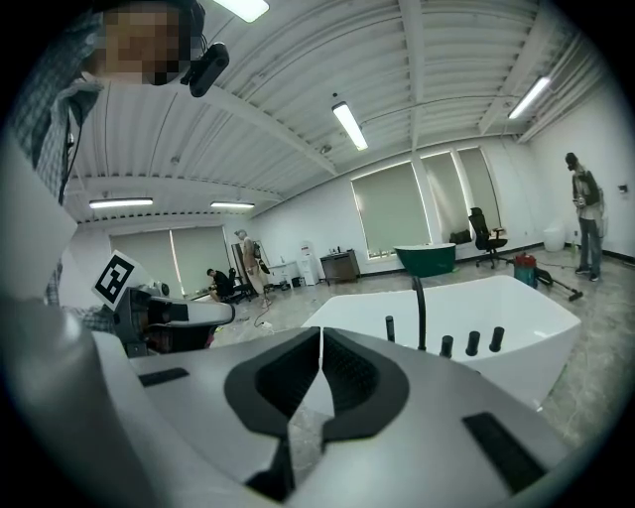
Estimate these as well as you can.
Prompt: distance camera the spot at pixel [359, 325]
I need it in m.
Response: 0.893 m

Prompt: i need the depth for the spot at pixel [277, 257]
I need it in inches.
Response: 217.1 in

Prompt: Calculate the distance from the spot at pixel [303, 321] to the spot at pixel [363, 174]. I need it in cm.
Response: 395.1 cm

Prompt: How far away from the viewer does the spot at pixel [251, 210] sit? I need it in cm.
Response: 555.9 cm

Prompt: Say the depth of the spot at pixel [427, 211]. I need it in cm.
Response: 317.4 cm

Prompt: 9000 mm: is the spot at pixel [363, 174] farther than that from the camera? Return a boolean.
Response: False

